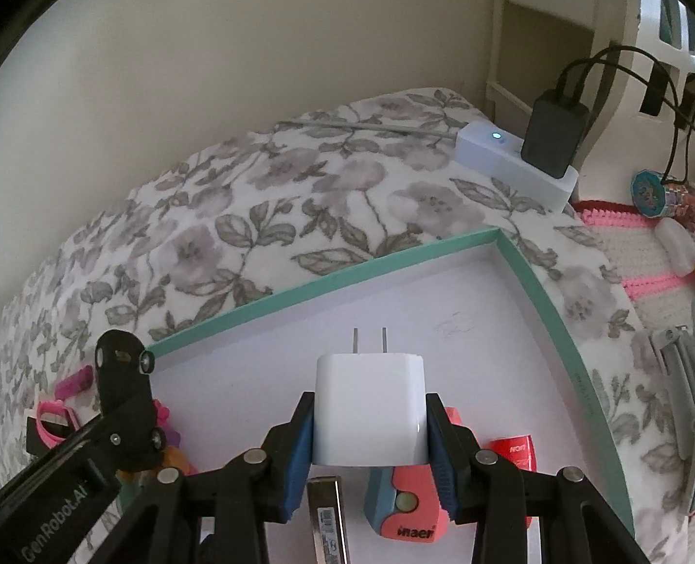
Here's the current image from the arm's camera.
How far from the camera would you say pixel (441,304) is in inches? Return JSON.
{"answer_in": 7.2}
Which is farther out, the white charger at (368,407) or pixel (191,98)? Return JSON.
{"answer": "pixel (191,98)"}
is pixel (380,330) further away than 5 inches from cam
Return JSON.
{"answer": true}
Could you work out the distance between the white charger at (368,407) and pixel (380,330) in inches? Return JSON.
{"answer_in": 3.4}
